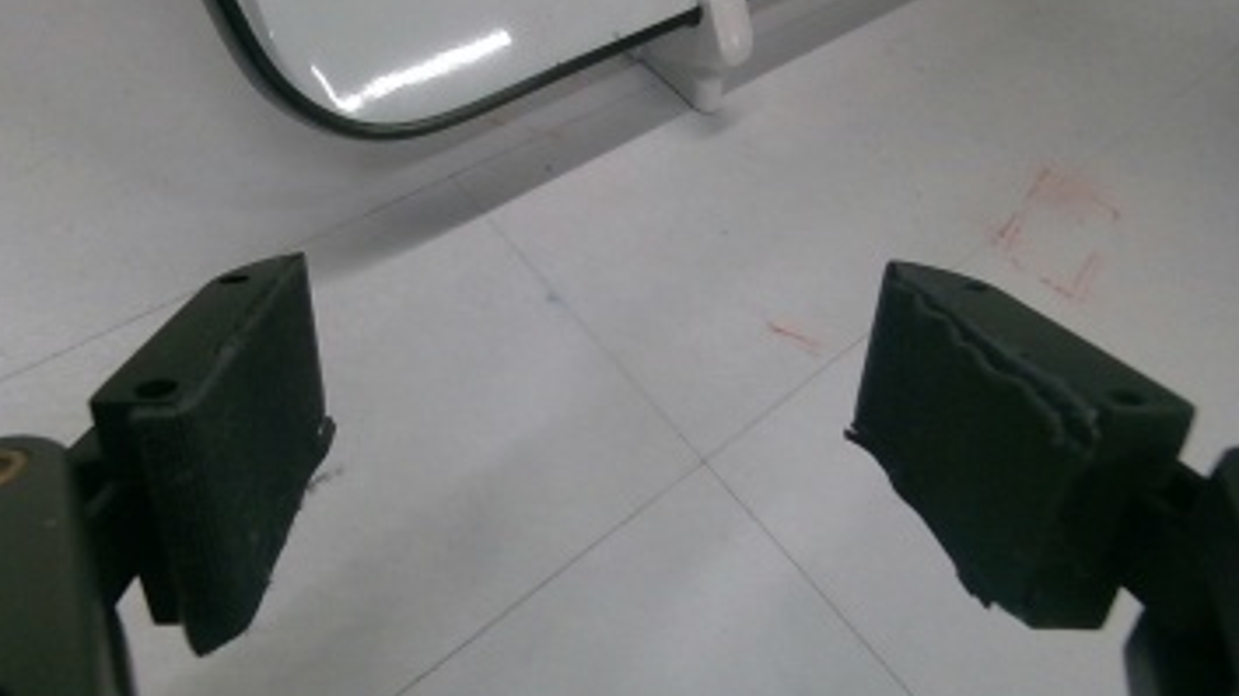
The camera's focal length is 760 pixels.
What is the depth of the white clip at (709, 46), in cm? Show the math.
Actual size ≈ 2.7 cm
Opposite edges: (675, 85), (747, 4)
Size in pixels = √((747 − 675)² + (85 − 4)²) = 108 px
Distance = focal length × actual size / size in pixels = 760 × 2.7 / 108 = 19.0 cm
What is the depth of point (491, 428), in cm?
15.6
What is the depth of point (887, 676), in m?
0.14
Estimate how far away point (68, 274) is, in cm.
16.0
